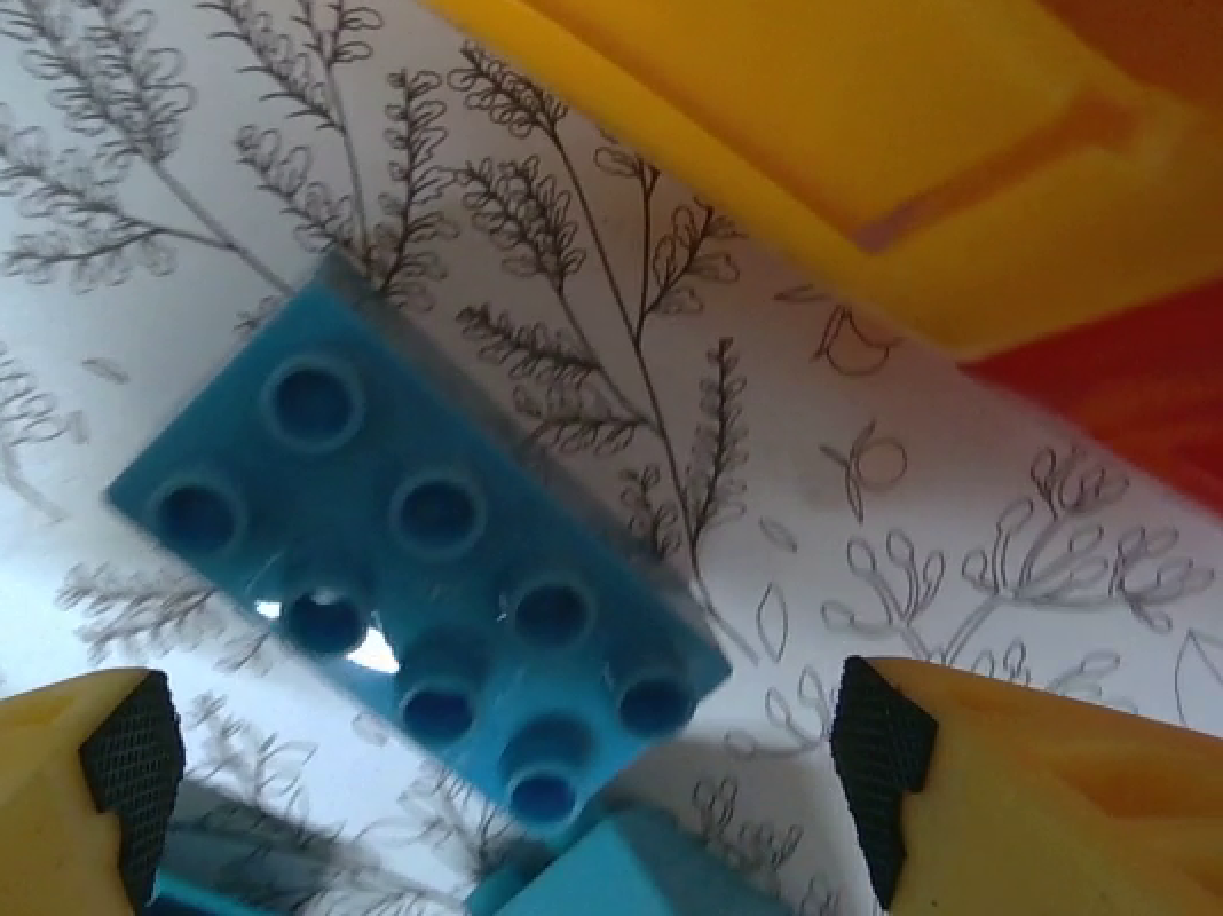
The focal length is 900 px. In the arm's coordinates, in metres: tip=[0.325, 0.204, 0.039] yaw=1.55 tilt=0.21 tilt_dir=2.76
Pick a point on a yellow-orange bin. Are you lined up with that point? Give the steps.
Yellow-orange bin: at (786, 24)
Spot straight below the gripper: (505, 690)
Gap right in the picture: about 0.019 m
Gap up in the picture: about 0.065 m
Picture right, in the arm's axes = (cos(yaw), sin(yaw)) = (cos(1.55), sin(1.55)) = (0.021, 1.000)
Picture up, in the arm's axes = (-sin(yaw), cos(yaw)) = (-1.000, 0.021)
Move = gap right * picture right + gap up * picture up = 0.019 * (0.021, 1.000) + 0.065 * (-1.000, 0.021) = (-0.065, 0.020) m
Target = tip + move = (0.325, 0.204) + (-0.065, 0.020) = (0.260, 0.224) m
Distance to move = sqrt((-0.065)^2 + 0.020^2) = 0.068 m
Lined up (within 0.02 m)? 0.068 >= 0.02, so no
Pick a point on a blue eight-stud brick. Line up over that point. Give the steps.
Blue eight-stud brick: at (411, 587)
Spot straight below the gripper: (505, 690)
Gap right in the picture: about -0.009 m
Gap up in the picture: about 0.013 m
Picture right, in the arm's axes = (cos(yaw), sin(yaw)) = (cos(1.55), sin(1.55)) = (0.021, 1.000)
Picture up, in the arm's axes = (-sin(yaw), cos(yaw)) = (-1.000, 0.021)
Move = gap right * picture right + gap up * picture up = -0.009 * (0.021, 1.000) + 0.013 * (-1.000, 0.021) = (-0.013, -0.009) m
Target = tip + move = (0.325, 0.204) + (-0.013, -0.009) = (0.312, 0.195) m
Distance to move = sqrt((-0.013)^2 + (-0.009)^2) = 0.016 m
Lined up before moving (within 0.02 m)? 0.016 < 0.02, so yes
